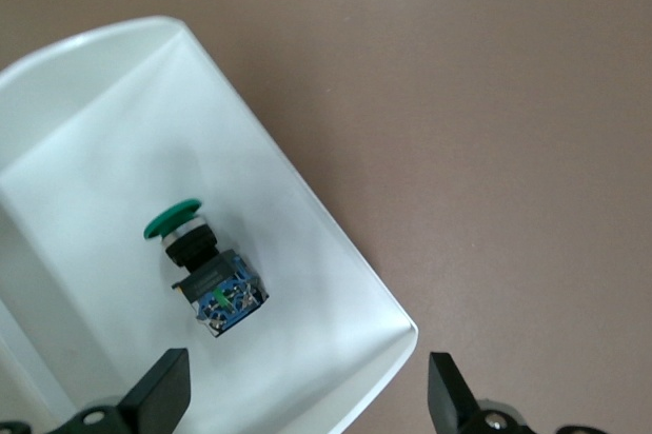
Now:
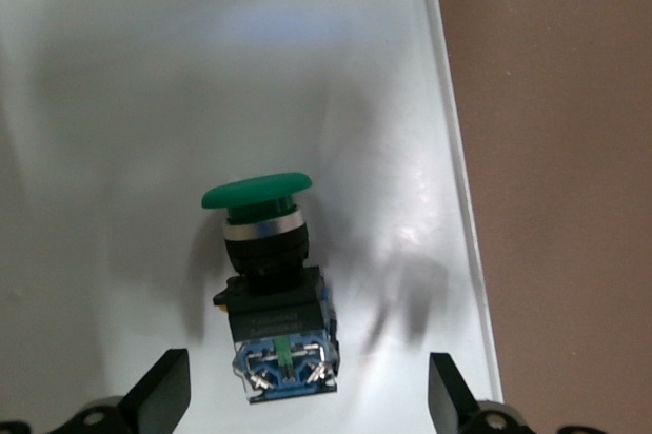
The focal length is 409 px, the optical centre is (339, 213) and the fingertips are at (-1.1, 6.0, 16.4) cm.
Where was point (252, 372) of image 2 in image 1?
[209, 318]
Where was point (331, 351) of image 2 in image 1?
[246, 285]
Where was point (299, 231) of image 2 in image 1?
[203, 227]
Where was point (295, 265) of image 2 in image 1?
[207, 247]
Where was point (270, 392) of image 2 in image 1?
[224, 325]
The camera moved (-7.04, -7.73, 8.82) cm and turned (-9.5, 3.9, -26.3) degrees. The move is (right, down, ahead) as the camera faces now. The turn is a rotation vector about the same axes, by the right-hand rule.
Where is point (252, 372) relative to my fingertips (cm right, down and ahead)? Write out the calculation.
In image 1: (209, 318)
Lens distortion: small
With the camera's turn undone = (209, 318) rotated by (9.5, -3.9, 26.3) degrees = (162, 177)
Disparity in y = 177 - 372 = -195 px
Pixels from centre = 177 - 213 = -36 px
Depth = (focal length * move down - pixels from centre * move ahead) / disparity = (409 * (-7.73) - (-36) * 8.82) / (-195) = (-3161.57 - (-317.52)) / (-195) = -2844.05 / (-195) = 14.6 cm
Right of the camera = (x - centre x) * depth / focal length = (252 - 339) * 14.6 / 409 = -3.1 cm
Down from the camera = (y - centre y) * depth / focal length = (372 - 213) * 14.6 / 409 = 5.7 cm
Offset = (right, down, depth) - fingertips = (-3.1, 5.7, 14.6) - (-1.1, 6.0, 16.4) = (-2.0, -0.3, -1.8) cm
Would the fingertips close on that exact spot? maybe
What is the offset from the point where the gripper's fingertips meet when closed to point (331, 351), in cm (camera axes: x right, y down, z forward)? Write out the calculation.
In image 1: (246, 285)
Lens distortion: small
With the camera's turn undone = (246, 285) rotated by (9.5, -3.9, 26.3) degrees = (210, 164)
Disparity in y = 164 - 351 = -187 px
Pixels from centre = 164 - 213 = -49 px
Depth = (focal length * move down - pixels from centre * move ahead) / disparity = (409 * (-7.73) - (-49) * 8.82) / (-187) = (-3161.57 - (-432.18)) / (-187) = -2729.39 / (-187) = 14.6 cm
Right of the camera = (x - centre x) * depth / focal length = (331 - 339) * 14.6 / 409 = -0.3 cm
Down from the camera = (y - centre y) * depth / focal length = (351 - 213) * 14.6 / 409 = 4.9 cm
Offset = (right, down, depth) - fingertips = (-0.3, 4.9, 14.6) - (-1.1, 6.0, 16.4) = (0.8, -1.1, -1.8) cm
Would the fingertips close on that exact spot? maybe
